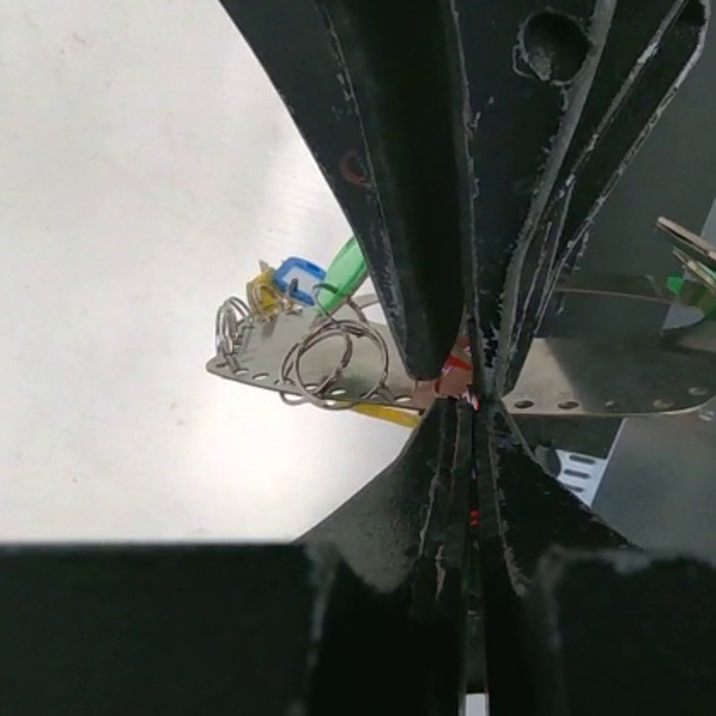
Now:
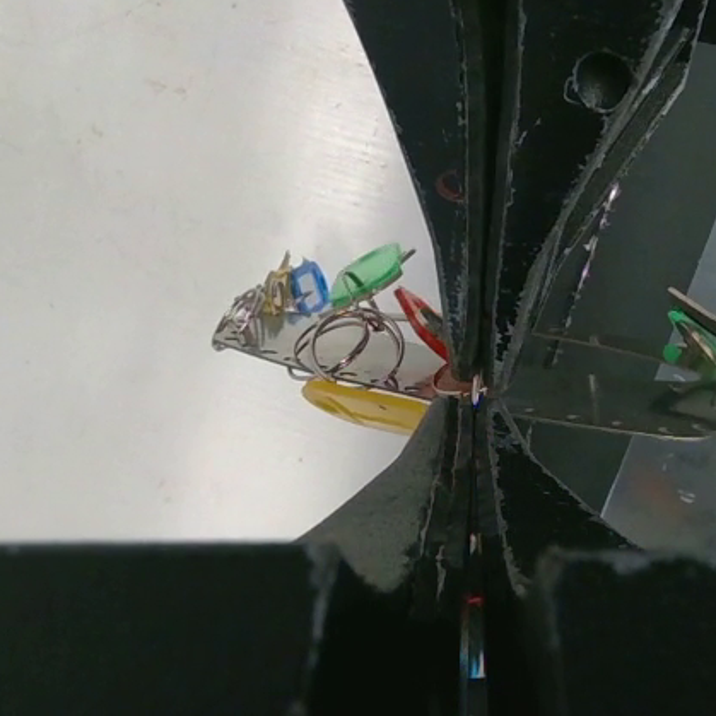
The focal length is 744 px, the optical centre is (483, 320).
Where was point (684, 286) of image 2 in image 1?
[706, 202]
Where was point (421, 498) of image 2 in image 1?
on the gripper
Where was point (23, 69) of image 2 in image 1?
out of view
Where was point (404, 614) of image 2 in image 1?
on the gripper
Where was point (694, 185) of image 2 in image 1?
out of view
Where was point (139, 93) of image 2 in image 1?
out of view
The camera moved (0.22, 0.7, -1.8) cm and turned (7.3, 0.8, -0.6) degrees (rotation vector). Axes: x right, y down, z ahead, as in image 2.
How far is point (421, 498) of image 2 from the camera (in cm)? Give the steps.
In image 1: it moves with the camera, so can't triangulate
Estimated depth ≈ 9.1 cm
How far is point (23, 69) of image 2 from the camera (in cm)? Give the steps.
In image 1: out of view, so can't triangulate
Estimated depth ≈ 39.9 cm
